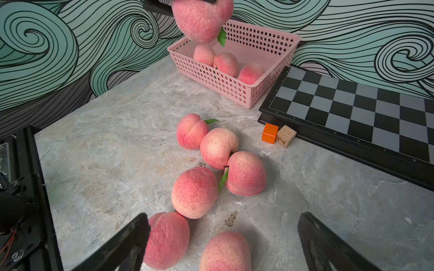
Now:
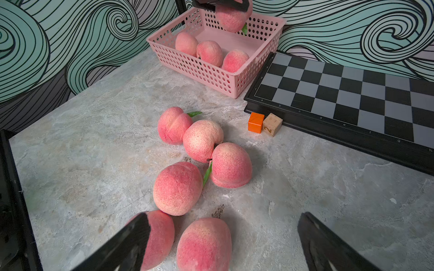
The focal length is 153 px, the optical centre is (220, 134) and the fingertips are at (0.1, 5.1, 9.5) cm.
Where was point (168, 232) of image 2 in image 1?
[185, 234]
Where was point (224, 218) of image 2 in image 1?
[237, 225]
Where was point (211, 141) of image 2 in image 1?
[228, 148]
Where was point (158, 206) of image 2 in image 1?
[176, 208]
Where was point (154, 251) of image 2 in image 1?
[173, 252]
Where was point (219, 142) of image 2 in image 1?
[235, 150]
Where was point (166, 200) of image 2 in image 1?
[185, 203]
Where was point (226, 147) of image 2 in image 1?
[243, 156]
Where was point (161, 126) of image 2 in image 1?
[180, 131]
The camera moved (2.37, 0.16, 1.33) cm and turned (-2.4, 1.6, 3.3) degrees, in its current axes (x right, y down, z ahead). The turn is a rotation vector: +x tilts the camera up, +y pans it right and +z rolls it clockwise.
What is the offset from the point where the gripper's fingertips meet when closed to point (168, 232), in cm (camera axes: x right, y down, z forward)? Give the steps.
Same point in image 1: (185, 234)
Lens distortion: small
Corrected for the turn = (185, 234) rotated by (2.4, -1.6, -3.3) degrees = (187, 228)
Shift in x = 187 − 168 = 19 px
Pixels from centre = 187 − 220 = -33 px
Depth = (focal length × move right − pixels from centre × move ahead) ÷ shift = (153 × 2.37 − (-33) × 1.33) ÷ 19 = (362.61 − (-43.89)) ÷ 19 = 406.5 ÷ 19 = 21.4 cm
Right of the camera ≈ -7.4 cm
Down from the camera ≈ 12.9 cm
From the fingertips = (right, down, depth) − fingertips = (-7.4, 12.9, 21.4) − (0.1, 5.1, 9.5) = (-7.5, 7.8, 11.9) cm
Between the fingers? no
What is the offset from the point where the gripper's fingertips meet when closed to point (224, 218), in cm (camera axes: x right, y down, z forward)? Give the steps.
Same point in image 1: (237, 225)
Lens distortion: small
Corrected for the turn = (237, 225) rotated by (2.4, -1.6, -3.3) degrees = (237, 215)
Shift in x = 237 − 224 = 13 px
Pixels from centre = 237 − 220 = 17 px
Depth = (focal length × move right − pixels from centre × move ahead) ÷ shift = (153 × 2.37 − 17 × 1.33) ÷ 13 = (362.61 − 22.61) ÷ 13 = 340 ÷ 13 = 26.2 cm
Right of the camera ≈ 0.5 cm
Down from the camera ≈ 13.6 cm
From the fingertips = (right, down, depth) − fingertips = (0.5, 13.6, 26.2) − (0.1, 5.1, 9.5) = (0.4, 8.5, 16.7) cm
Between the fingers? no
